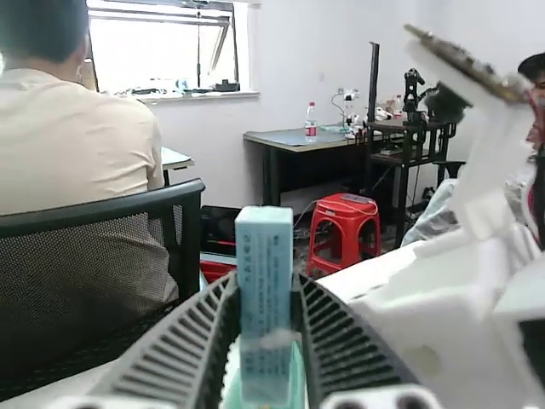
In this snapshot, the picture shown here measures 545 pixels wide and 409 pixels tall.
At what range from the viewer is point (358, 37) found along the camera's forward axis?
106.99 inches

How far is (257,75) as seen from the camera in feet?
8.277

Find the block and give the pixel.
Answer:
[265, 298]

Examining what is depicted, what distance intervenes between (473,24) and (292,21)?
3.971 feet

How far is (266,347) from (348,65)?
2.884 metres

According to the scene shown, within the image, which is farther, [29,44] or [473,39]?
[473,39]

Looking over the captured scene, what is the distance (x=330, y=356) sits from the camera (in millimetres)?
90

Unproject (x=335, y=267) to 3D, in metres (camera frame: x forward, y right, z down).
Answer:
(2.098, 0.337, 0.334)

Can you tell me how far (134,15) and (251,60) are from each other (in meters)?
0.722

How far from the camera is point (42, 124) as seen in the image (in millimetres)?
658

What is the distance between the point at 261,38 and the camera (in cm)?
246.3

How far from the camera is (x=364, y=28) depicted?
2.714 meters

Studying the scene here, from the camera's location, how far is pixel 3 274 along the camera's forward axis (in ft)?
1.663

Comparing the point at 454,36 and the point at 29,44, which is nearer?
the point at 29,44

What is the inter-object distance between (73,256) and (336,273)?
41.3cm

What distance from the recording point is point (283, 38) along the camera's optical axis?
252.0 centimetres

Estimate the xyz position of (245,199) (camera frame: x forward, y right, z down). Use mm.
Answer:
(2740, -198, -43)
